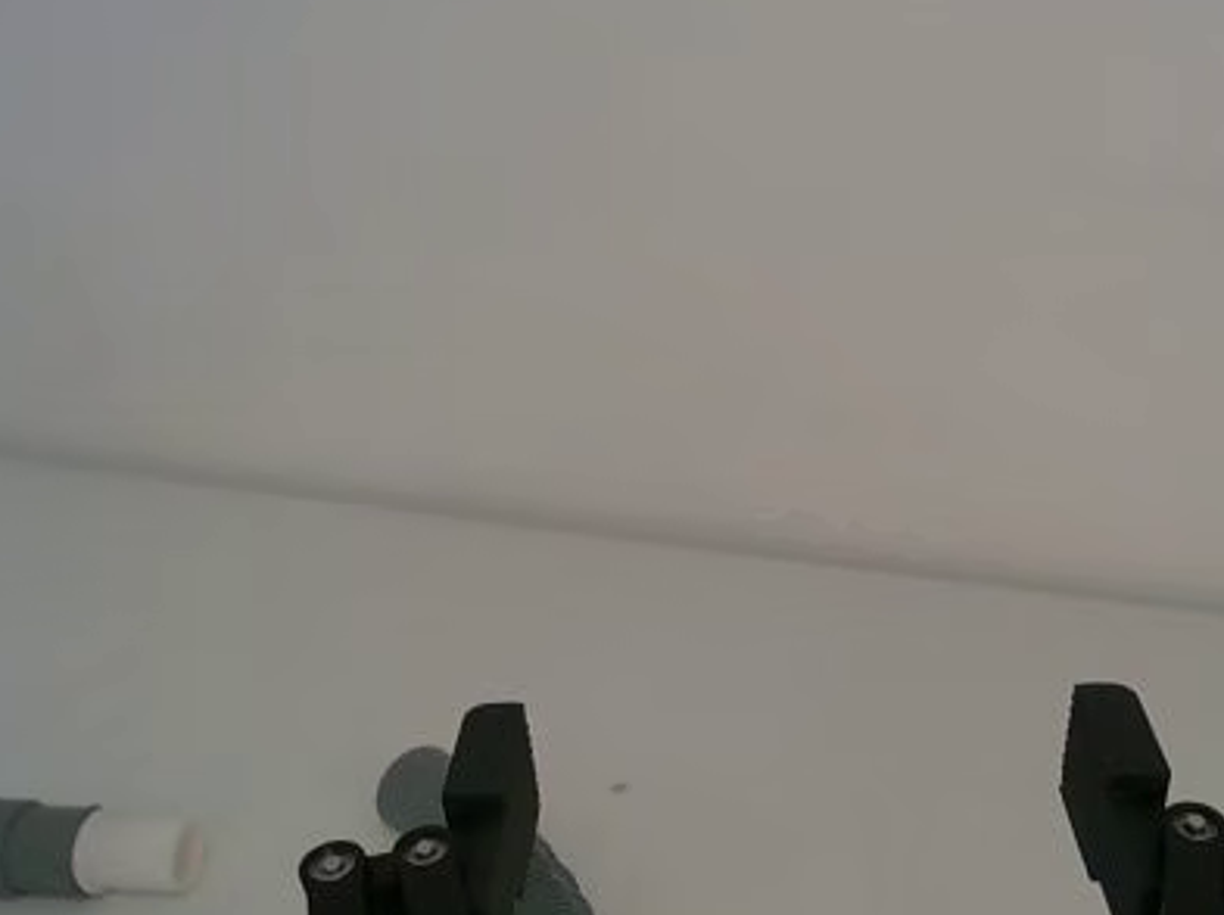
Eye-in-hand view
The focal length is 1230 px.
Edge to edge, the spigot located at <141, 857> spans 0.9 in.
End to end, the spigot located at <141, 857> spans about 1.4 in.
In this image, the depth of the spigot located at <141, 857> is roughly 13.4 in.
